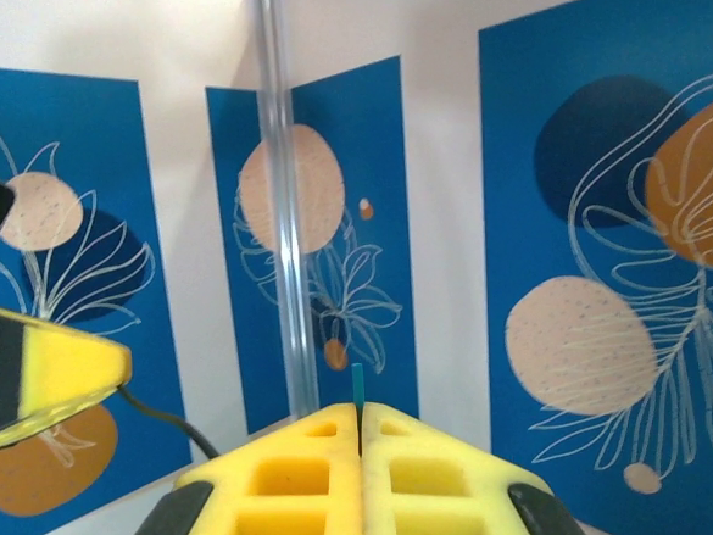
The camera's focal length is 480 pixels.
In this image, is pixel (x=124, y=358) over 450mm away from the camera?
No
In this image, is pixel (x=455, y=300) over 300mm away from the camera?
Yes
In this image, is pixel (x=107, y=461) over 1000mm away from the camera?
No
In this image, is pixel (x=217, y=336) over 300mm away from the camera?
Yes
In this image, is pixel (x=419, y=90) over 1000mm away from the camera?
No
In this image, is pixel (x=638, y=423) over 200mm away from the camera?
Yes
